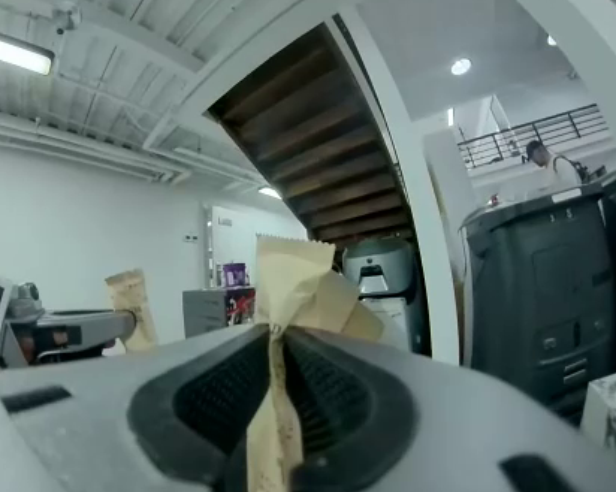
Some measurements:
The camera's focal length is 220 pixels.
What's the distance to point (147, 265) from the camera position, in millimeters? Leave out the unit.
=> 2348
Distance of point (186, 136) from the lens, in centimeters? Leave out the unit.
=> 213.1
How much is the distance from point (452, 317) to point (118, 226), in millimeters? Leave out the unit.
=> 3044
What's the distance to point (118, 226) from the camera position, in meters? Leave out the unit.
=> 2.100
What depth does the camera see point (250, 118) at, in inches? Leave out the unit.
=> 73.4
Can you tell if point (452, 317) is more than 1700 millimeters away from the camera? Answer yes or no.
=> no
